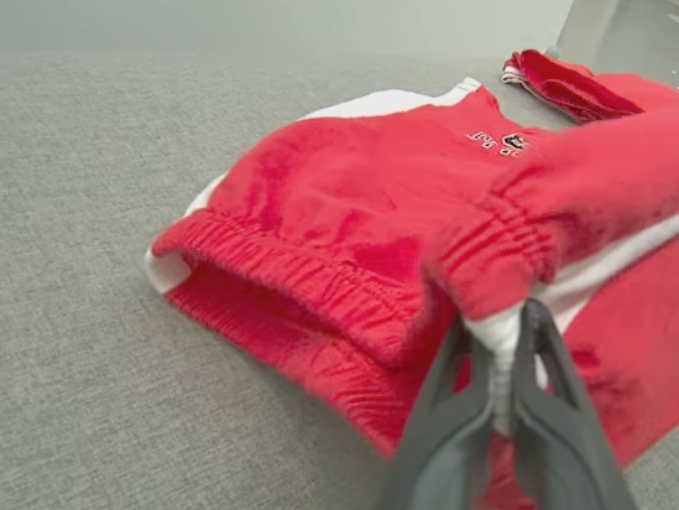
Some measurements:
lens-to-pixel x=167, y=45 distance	766 millimetres
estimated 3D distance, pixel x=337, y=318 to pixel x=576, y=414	114 millimetres
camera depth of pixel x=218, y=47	799 millimetres
